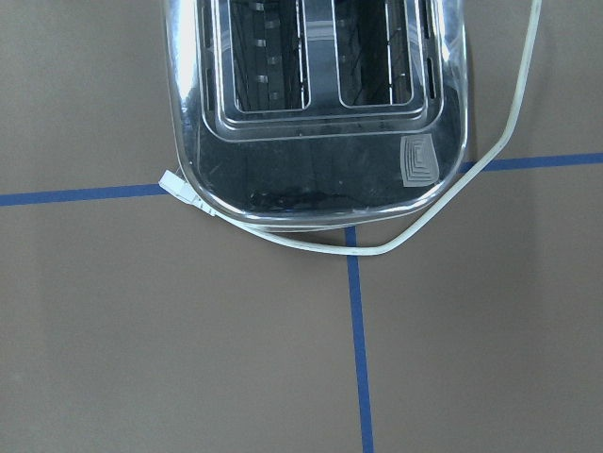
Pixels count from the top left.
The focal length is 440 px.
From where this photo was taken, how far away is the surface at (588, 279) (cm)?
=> 41.6 centimetres.
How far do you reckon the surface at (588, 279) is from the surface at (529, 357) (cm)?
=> 9.3 centimetres.
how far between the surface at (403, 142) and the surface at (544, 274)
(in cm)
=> 27.6 centimetres.
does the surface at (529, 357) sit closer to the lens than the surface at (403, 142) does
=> No.
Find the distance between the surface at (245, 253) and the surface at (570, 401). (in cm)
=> 33.7 centimetres.
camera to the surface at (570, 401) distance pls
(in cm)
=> 41.2 centimetres.
